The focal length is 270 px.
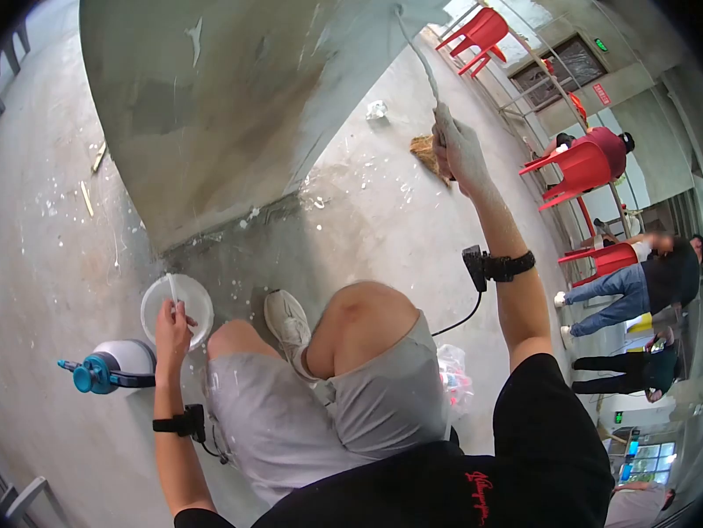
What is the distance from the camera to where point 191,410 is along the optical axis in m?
0.347

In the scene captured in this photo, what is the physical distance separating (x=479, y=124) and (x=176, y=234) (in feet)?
7.561

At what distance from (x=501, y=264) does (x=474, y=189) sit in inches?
4.33

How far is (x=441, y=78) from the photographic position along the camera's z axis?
6.308 ft

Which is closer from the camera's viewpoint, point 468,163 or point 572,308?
point 468,163

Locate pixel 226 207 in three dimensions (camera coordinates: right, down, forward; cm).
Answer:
(-33.1, -15.5, 65.7)

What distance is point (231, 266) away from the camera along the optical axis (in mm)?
722

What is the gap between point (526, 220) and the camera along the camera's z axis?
190.2cm

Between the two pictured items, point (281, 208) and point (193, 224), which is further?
point (281, 208)

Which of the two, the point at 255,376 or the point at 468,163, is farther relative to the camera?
the point at 255,376

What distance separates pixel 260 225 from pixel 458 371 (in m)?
0.909

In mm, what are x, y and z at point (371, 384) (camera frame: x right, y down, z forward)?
(23, 134, 281)

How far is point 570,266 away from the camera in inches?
88.11

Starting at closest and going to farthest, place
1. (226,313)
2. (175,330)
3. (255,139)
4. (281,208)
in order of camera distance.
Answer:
(175,330), (255,139), (226,313), (281,208)

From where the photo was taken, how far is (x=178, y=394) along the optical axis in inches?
13.04

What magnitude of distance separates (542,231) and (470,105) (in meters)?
1.310

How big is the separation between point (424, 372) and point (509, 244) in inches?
8.11

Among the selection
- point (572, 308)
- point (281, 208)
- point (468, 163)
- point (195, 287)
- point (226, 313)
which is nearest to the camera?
point (468, 163)

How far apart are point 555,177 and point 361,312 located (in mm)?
3658

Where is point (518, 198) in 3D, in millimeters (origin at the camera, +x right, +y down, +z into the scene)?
(1403, -565, 1912)

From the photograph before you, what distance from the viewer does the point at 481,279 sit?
38.8 centimetres

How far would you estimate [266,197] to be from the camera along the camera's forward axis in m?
0.779

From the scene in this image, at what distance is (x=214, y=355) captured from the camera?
42.3cm
